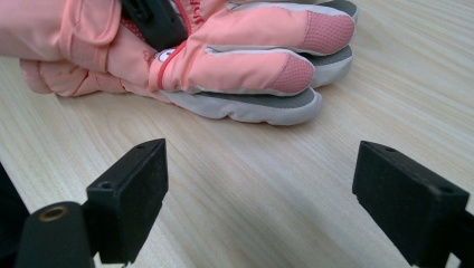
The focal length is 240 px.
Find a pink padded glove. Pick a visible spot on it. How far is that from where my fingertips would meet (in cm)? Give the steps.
Where the fingertips would meet: pixel (255, 148), depth ≈ 11.2 cm
Pink padded glove: pixel (236, 74), depth ≈ 13.0 cm
Ahead = object depth - fingertip depth = 13.0 - 11.2 = 1.8 cm
Right of the fingertips ≈ -0.9 cm
Down from the fingertips ≈ -3.8 cm
Straight-line distance = √(ahead² + right² + down²) = √(1.8² + (-0.9)² + (-3.8)²) = 4.3 cm
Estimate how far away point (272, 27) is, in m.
0.132
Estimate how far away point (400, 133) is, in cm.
14.4
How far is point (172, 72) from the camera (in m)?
0.142
